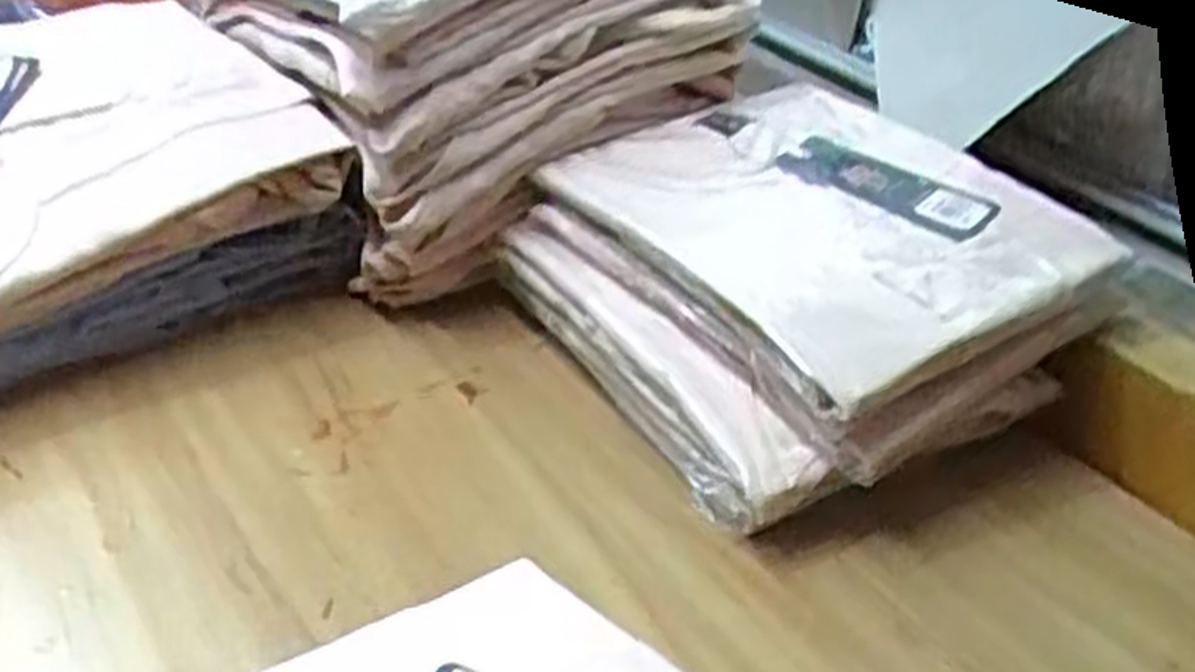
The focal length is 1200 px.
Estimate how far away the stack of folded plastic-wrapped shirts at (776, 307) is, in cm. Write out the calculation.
Endpoints: (621, 411), (1090, 220)
Real size ≈ 28.2 cm
Size in the image = √((1090 − 621)² + (411 − 220)²) = 506 px
Depth = focal length × real size ÷ size in the image = 1200 × 28.2 ÷ 506 = 66.9 cm
